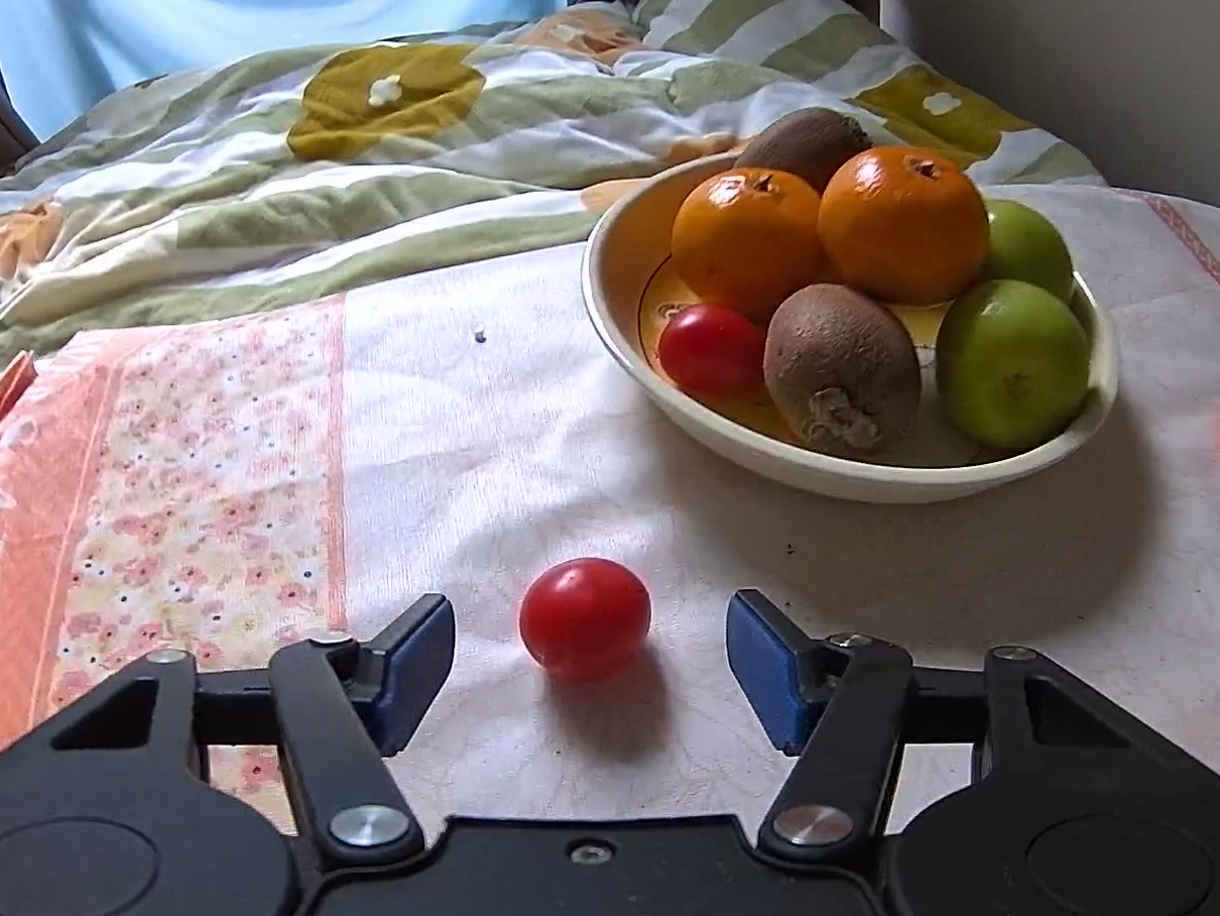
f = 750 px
Question: Where would the kiwi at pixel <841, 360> land, bottom or top, once the image is given a quarter-turn clockwise?
Answer: Bottom

Question: In a mirror-image copy of this picture, where would the red tomato at pixel <583, 614> be relative to the small orange fruit at pixel <902, 223>: right or left?
Answer: Right

Question: With x increasing rightward in the image, would sorting the list [the small orange fruit at pixel <902, 223>, the red tomato at pixel <583, 614>] by descending x leave it unchanged?
Answer: Yes

